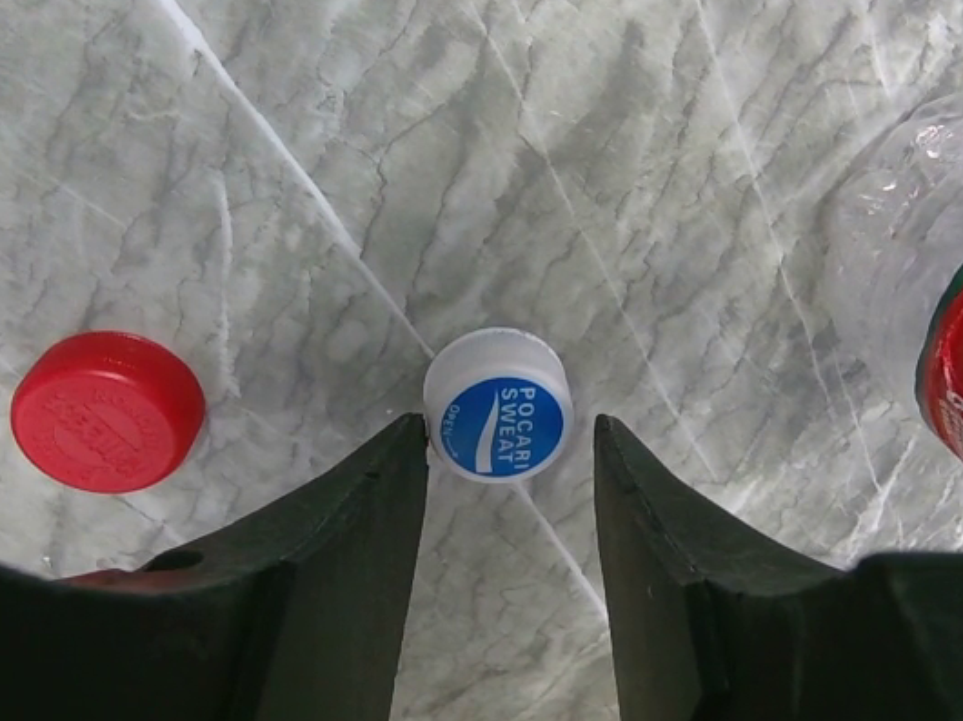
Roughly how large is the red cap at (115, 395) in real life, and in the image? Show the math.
True size: about 3.2 cm
Edge pixels: (71, 484), (144, 338)
Apparent size = sqrt((144 - 71)^2 + (484 - 338)^2) = 163 px
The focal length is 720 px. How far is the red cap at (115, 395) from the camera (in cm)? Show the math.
Depth = focal length * true size / apparent size = 720 * 3.2 / 163 = 14.1 cm
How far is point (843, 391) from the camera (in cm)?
17.0
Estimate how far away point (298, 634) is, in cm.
7.3
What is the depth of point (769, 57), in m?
0.13
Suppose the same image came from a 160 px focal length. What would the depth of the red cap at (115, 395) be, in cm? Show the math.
Depth = focal length * true size / apparent size = 160 * 3.2 / 163 = 3.1 cm
